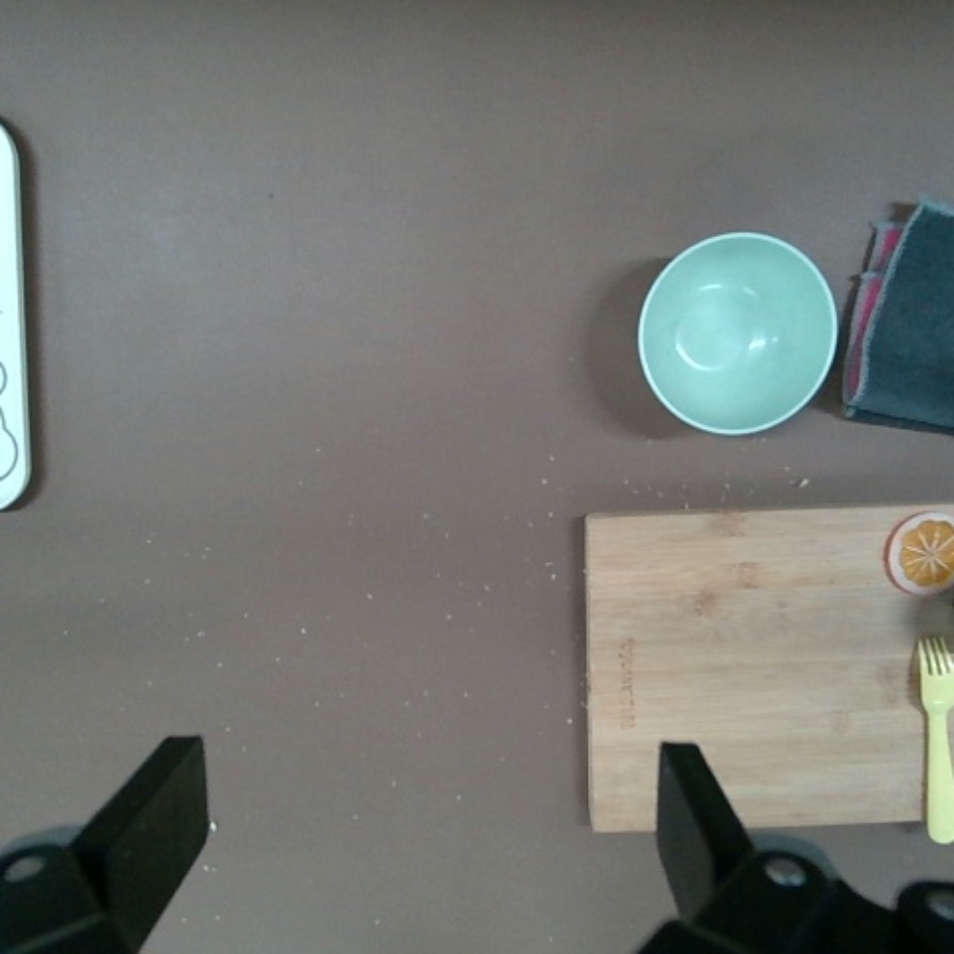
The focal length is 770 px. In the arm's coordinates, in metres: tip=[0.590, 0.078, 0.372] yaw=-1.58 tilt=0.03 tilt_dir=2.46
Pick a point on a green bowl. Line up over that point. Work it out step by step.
Green bowl: pixel (738, 322)
Going straight down, the gripper lands at: (480, 489)
Offset right in the image ≈ 0.168 m
Offset up in the image ≈ 0.111 m
Image right, in the arm's axes = (cos(yaw), sin(yaw)) = (cos(-1.58), sin(-1.58)) = (-0.009, -1.000)
Image up, in the arm's axes = (-sin(yaw), cos(yaw)) = (1.000, -0.009)
Move = offset right × image right + offset up × image up = 0.168 × (-0.009, -1.000) + 0.111 × (1.000, -0.009) = (0.109, -0.169) m
Target = tip + move = (0.590, 0.078) + (0.109, -0.169) = (0.699, -0.091) m
Length of the move = √(0.109² + (-0.169)²) = 0.201 m
Lined up already (within 0.02 m)? 0.201 ≥ 0.02, so no
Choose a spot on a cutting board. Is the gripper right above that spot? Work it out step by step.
Cutting board: pixel (752, 635)
Going straight down, the gripper lands at: (480, 489)
Offset right in the image ≈ 0.187 m
Offset up in the image ≈ -0.102 m
Image right, in the arm's axes = (cos(yaw), sin(yaw)) = (cos(-1.58), sin(-1.58)) = (-0.009, -1.000)
Image up, in the arm's axes = (-sin(yaw), cos(yaw)) = (1.000, -0.009)
Move = offset right × image right + offset up × image up = 0.187 × (-0.009, -1.000) + (-0.102) × (1.000, -0.009) = (-0.104, -0.186) m
Target = tip + move = (0.590, 0.078) + (-0.104, -0.186) = (0.486, -0.108) m
Length of the move = √((-0.104)² + (-0.186)²) = 0.213 m
Lined up (within 0.02 m)? 0.213 ≥ 0.02, so no
